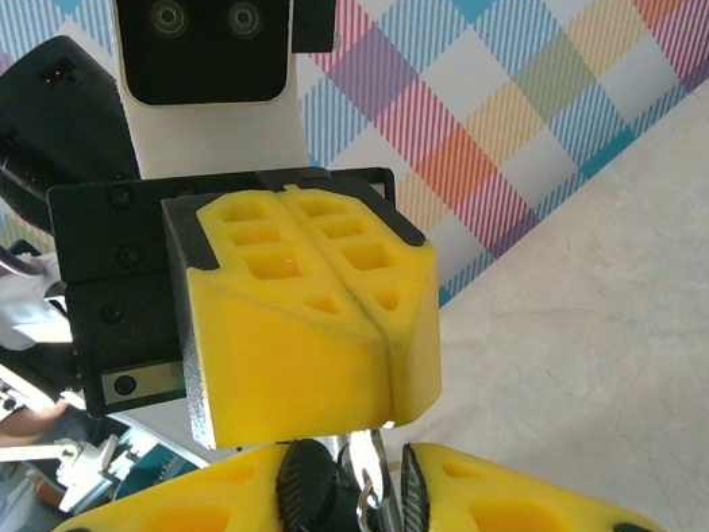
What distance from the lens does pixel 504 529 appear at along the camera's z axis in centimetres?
7.3

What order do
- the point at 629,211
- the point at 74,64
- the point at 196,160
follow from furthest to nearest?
the point at 629,211 > the point at 74,64 > the point at 196,160

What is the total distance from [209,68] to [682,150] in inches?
25.58

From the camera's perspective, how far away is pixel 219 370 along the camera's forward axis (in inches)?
3.52

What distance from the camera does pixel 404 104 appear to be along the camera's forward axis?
0.709m

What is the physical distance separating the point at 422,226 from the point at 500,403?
0.304m

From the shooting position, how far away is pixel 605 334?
52.4 cm

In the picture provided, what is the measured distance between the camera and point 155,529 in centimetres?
6.7

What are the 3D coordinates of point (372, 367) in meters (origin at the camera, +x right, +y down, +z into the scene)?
(0.003, 0.015, 0.080)

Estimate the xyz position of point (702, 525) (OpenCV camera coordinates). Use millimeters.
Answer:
(234, 175, 358)

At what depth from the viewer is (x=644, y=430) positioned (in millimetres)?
431

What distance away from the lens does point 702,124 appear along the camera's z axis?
0.630 m

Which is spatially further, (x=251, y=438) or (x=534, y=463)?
(x=534, y=463)

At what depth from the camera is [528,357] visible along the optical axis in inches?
22.74

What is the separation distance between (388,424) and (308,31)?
0.112 m

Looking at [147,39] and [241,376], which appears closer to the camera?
[241,376]

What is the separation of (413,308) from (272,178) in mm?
69
